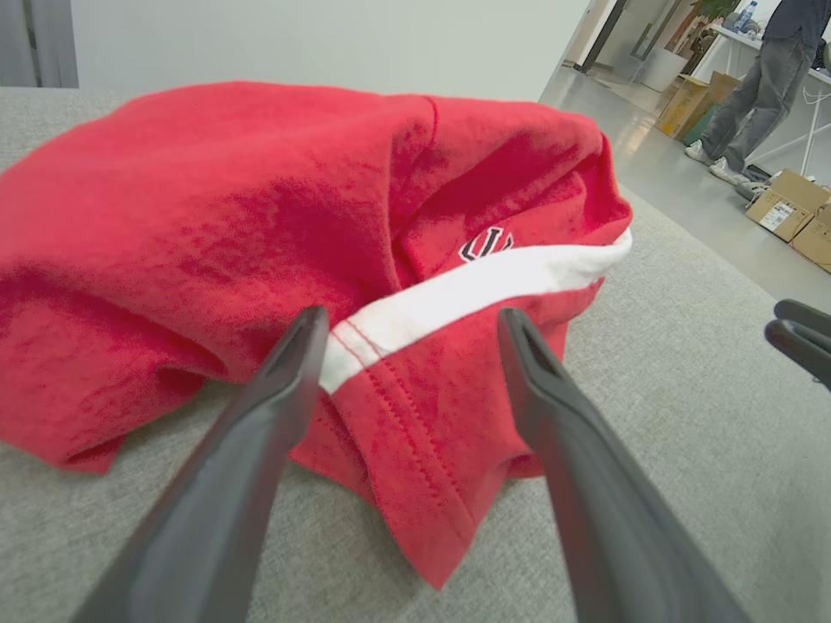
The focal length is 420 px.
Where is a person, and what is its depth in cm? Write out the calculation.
Pixel: (770, 77)
Endpoints: (749, 71), (794, 99)
Size in the image = sqrt((794 - 749)^2 + (99 - 71)^2) = 53 px
True size ≈ 28.5 cm
Distance from the camera = focal length * true size / size in the image = 420 * 28.5 / 53 = 225.8 cm
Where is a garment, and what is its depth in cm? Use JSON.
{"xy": [234, 234], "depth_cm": 8.8}
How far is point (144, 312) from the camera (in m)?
0.09
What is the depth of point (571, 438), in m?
0.07
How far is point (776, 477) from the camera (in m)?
0.22
